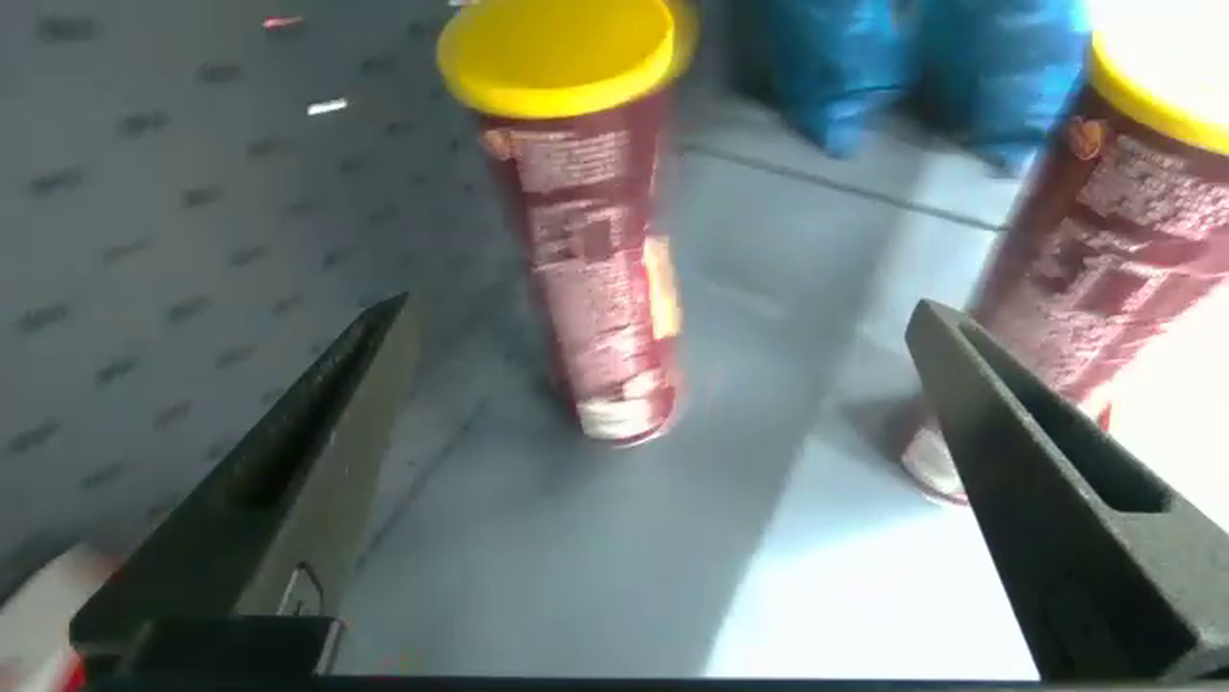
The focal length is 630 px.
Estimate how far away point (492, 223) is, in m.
0.302
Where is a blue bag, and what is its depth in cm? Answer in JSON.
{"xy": [834, 47], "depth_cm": 41.5}
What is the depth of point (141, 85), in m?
0.156
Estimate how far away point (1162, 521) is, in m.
0.074
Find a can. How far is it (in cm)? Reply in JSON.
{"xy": [561, 68], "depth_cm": 17.5}
